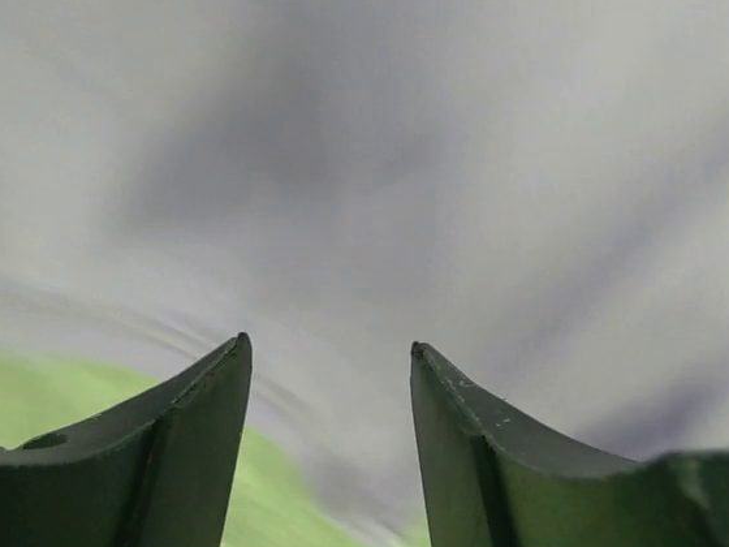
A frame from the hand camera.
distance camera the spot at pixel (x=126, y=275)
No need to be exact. 20 centimetres
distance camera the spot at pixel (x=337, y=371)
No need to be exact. 24 centimetres
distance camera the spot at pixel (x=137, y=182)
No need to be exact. 19 centimetres
